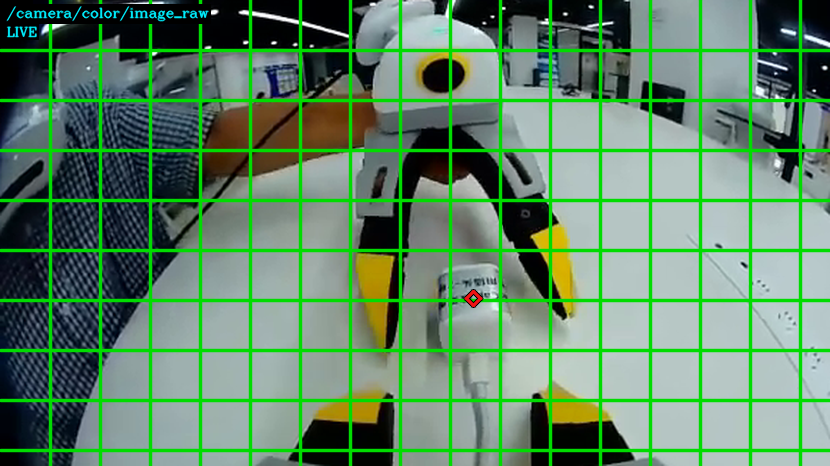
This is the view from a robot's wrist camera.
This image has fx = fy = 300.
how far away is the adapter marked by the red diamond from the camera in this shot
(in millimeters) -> 140
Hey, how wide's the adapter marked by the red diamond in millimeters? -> 34
